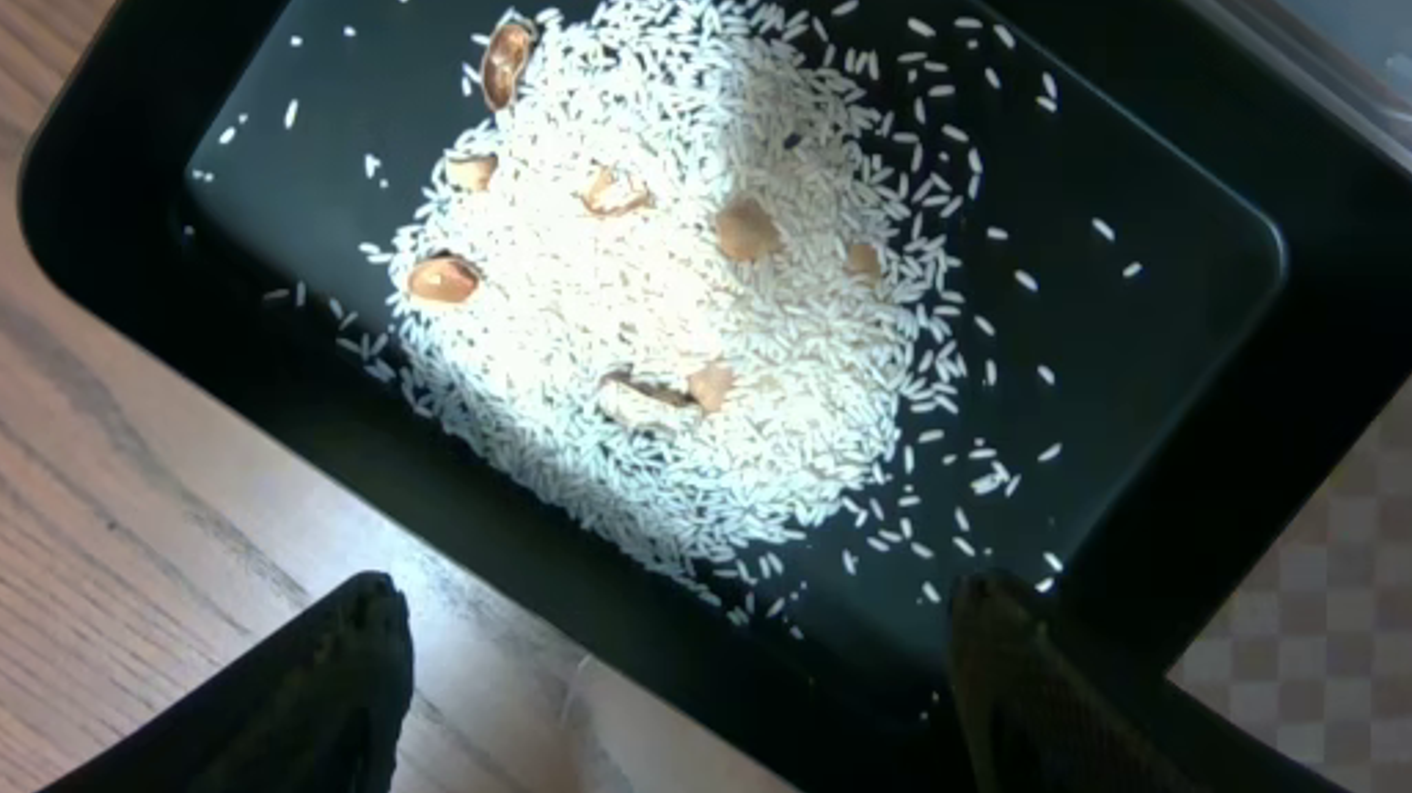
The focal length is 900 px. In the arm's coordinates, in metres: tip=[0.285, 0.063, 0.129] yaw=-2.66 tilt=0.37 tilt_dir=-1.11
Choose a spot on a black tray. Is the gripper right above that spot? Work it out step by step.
Black tray: at (1231, 356)
Going straight down, the gripper lands at: (664, 387)
Error right in the picture ≈ 0.147 m
Error up in the picture ≈ 0.010 m
Picture right, in the arm's axes = (cos(yaw), sin(yaw)) = (cos(-2.66), sin(-2.66)) = (-0.886, -0.463)
Picture up, in the arm's axes = (-sin(yaw), cos(yaw)) = (0.463, -0.886)
Move = error right * picture right + error up * picture up = 0.147 * (-0.886, -0.463) + 0.010 * (0.463, -0.886) = (-0.126, -0.077) m
Goal = tip + move = (0.285, 0.063) + (-0.126, -0.077) = (0.159, -0.014) m
Distance to move = sqrt((-0.126)^2 + (-0.077)^2) = 0.148 m
Lined up (within 0.02 m)? 0.148 >= 0.02, so no
